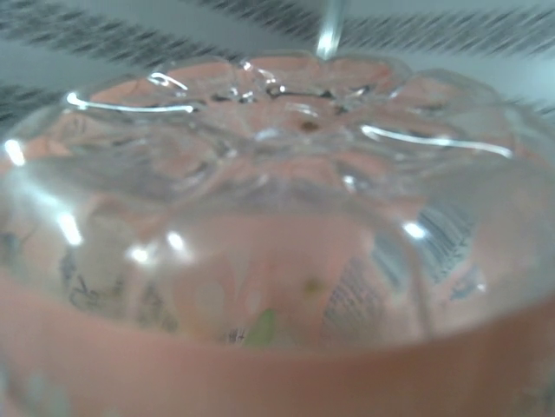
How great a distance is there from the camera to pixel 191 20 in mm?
654

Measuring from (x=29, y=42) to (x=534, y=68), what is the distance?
2.629 feet

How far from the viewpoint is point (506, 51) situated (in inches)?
22.29

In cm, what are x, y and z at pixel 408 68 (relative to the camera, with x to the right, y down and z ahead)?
(26.1, -28.8, 67.8)

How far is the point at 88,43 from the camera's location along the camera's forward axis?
575mm

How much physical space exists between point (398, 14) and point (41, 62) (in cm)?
68.4

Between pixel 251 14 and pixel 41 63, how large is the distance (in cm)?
41.0

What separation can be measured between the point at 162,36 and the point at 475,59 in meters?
0.57

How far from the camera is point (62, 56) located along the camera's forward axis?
0.56m

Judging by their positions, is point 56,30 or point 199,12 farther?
point 199,12

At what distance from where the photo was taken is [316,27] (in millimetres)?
819

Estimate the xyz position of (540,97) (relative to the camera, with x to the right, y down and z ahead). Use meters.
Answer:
(0.415, -0.180, 0.533)

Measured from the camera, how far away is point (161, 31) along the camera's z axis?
0.63 metres

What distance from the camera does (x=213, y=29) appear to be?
0.69 meters

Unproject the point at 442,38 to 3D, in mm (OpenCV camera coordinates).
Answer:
(315, -331, 646)

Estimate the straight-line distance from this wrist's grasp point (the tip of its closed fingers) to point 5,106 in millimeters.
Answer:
663

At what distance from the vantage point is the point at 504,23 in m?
0.57

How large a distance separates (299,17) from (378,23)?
0.18 metres

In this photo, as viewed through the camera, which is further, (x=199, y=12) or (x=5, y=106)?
(x=199, y=12)

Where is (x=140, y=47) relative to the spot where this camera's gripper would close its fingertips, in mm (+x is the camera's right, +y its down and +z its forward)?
(-253, -339, 530)

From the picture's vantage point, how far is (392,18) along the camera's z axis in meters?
0.72

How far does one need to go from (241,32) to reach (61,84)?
365mm
